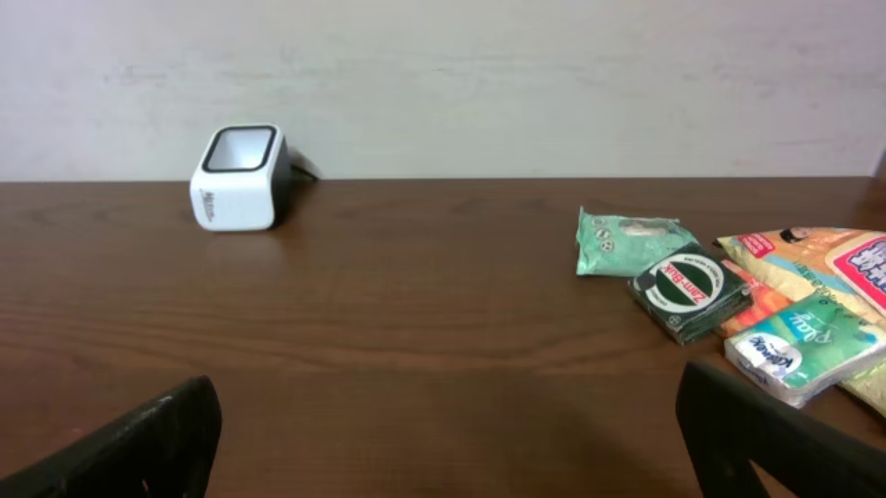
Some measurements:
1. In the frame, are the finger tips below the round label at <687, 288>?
yes
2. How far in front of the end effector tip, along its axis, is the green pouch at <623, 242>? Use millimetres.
304 millimetres
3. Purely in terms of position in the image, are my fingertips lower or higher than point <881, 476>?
higher
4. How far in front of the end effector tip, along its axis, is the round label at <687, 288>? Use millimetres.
234 millimetres
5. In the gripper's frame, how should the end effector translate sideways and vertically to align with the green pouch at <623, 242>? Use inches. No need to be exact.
7 inches to the right and 4 inches down
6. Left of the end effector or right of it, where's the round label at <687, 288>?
right
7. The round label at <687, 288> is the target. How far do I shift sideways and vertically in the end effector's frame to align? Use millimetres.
193 millimetres to the right and 103 millimetres down
